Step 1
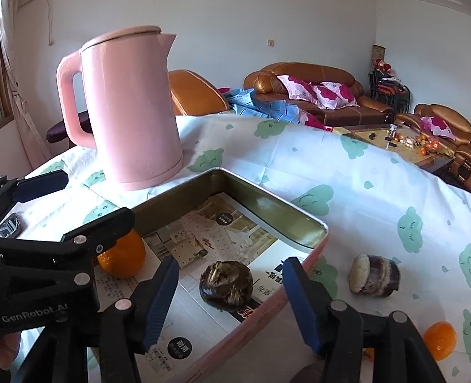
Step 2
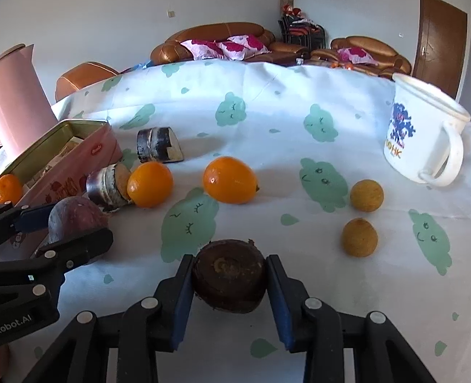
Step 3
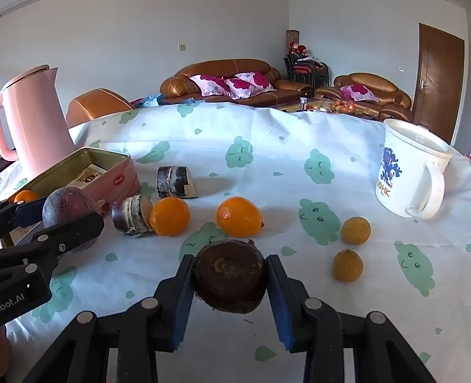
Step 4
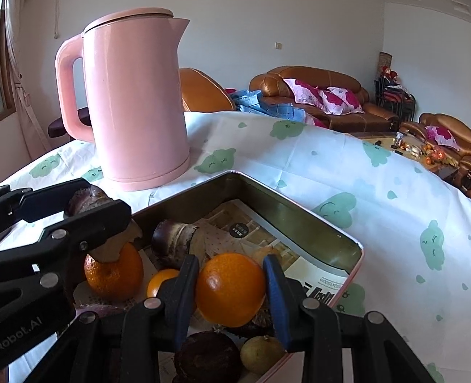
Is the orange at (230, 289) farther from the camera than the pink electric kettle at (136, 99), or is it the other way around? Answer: the pink electric kettle
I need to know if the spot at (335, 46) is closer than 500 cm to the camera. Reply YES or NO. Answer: YES
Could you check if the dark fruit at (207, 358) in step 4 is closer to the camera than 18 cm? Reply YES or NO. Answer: YES
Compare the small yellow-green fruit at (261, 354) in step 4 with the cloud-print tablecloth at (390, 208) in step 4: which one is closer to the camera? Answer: the small yellow-green fruit
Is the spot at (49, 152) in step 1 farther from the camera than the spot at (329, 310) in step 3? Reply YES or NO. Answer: YES
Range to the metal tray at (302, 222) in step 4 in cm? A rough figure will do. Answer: 18 cm
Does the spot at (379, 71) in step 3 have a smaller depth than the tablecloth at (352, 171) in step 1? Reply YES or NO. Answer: NO
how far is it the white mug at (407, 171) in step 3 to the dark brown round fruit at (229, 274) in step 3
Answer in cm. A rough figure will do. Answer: 22 cm
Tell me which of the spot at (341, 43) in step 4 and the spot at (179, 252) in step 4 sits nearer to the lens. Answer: the spot at (179, 252) in step 4
